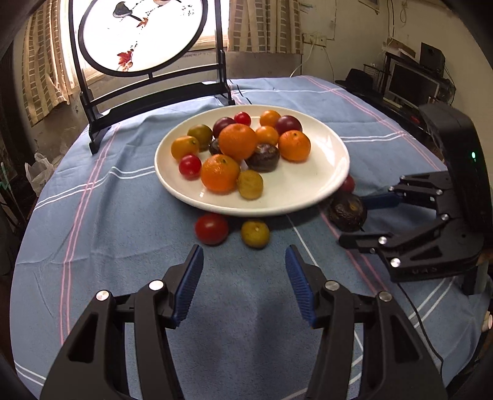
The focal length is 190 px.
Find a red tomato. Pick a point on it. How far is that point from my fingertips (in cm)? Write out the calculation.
Where the fingertips would meet: at (243, 251), depth ≈ 13.1 cm
Red tomato: at (211, 227), depth ≈ 16.2 cm
Forward = object depth - fingertip depth = 16.2 - 13.1 = 3.1 cm
Right of the fingertips ≈ -2.8 cm
Down from the fingertips ≈ -1.3 cm
Distance = √(forward² + right² + down²) = √(3.1² + (-2.8)² + (-1.3)²) = 4.4 cm
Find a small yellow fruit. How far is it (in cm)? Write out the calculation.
Pixel: (255, 234)
Edge pixels: (241, 234), (269, 234)
Size in pixels = 269 - 241 = 28 px
Real size ≈ 2.5 cm
Distance from the camera = focal length · real size / size in pixels = 190 · 2.5 / 28 = 17.0 cm
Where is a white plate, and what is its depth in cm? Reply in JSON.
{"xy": [295, 186], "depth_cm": 21.2}
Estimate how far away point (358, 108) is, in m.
0.416
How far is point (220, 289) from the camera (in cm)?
14.3
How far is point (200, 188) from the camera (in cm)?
21.2
